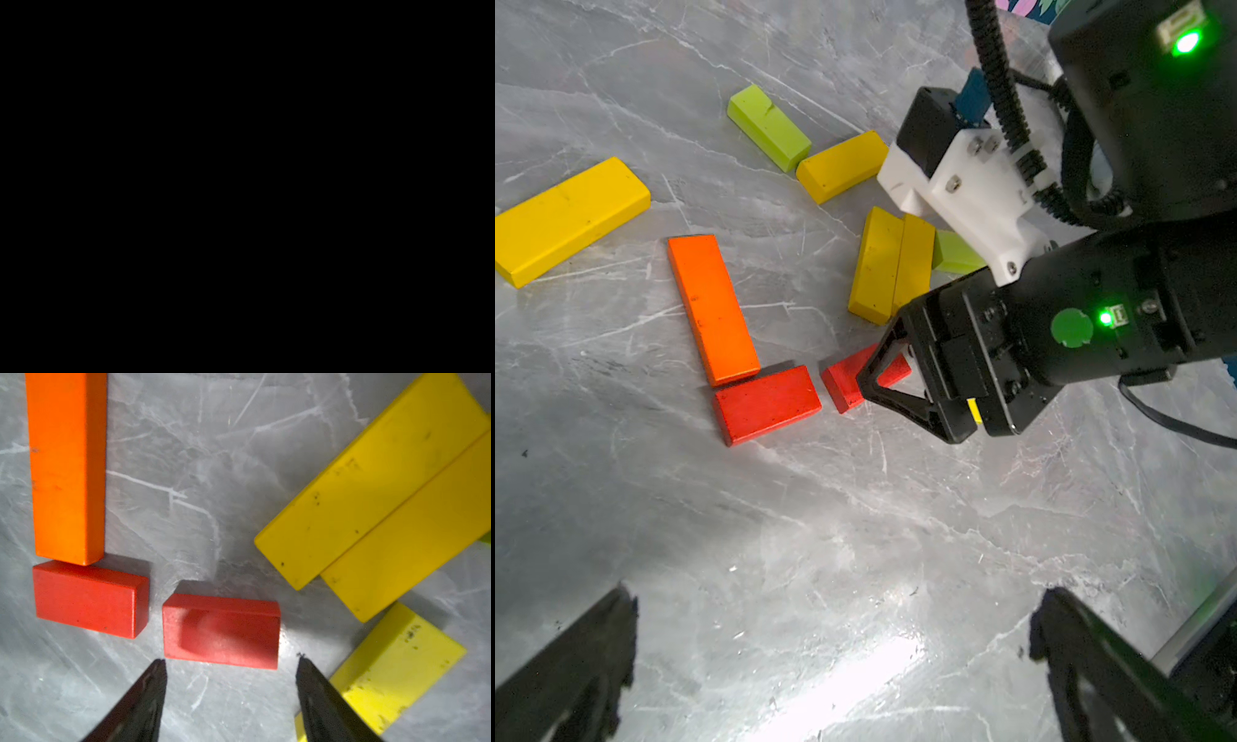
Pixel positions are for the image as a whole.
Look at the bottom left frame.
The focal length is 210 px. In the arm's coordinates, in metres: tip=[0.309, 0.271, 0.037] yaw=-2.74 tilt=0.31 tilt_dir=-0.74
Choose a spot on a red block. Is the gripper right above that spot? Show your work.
Red block: pixel (87, 599)
Spot straight below the gripper: (226, 661)
Gap right in the image: about -0.076 m
Gap up in the image: about 0.025 m
Image right, in the arm's axes = (cos(yaw), sin(yaw)) = (cos(-2.74), sin(-2.74)) = (-0.920, -0.391)
Image up, in the arm's axes = (-sin(yaw), cos(yaw)) = (0.391, -0.920)
Move = gap right * image right + gap up * image up = -0.076 * (-0.920, -0.391) + 0.025 * (0.391, -0.920) = (0.080, 0.007) m
Goal = tip + move = (0.309, 0.271) + (0.080, 0.007) = (0.389, 0.278) m
Length of the move = sqrt(0.080^2 + 0.007^2) = 0.080 m
Lined up (within 0.02 m)? 0.080 >= 0.02, so no
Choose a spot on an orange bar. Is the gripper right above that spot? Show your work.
Orange bar: pixel (67, 465)
Spot straight below the gripper: (226, 661)
Gap right in the image: about -0.076 m
Gap up in the image: about 0.087 m
Image right, in the arm's axes = (cos(yaw), sin(yaw)) = (cos(-2.74), sin(-2.74)) = (-0.920, -0.391)
Image up, in the arm's axes = (-sin(yaw), cos(yaw)) = (0.391, -0.920)
Move = gap right * image right + gap up * image up = -0.076 * (-0.920, -0.391) + 0.087 * (0.391, -0.920) = (0.104, -0.050) m
Goal = tip + move = (0.309, 0.271) + (0.104, -0.050) = (0.413, 0.221) m
Length of the move = sqrt(0.104^2 + (-0.050)^2) = 0.115 m
Lined up (within 0.02 m)? 0.115 >= 0.02, so no
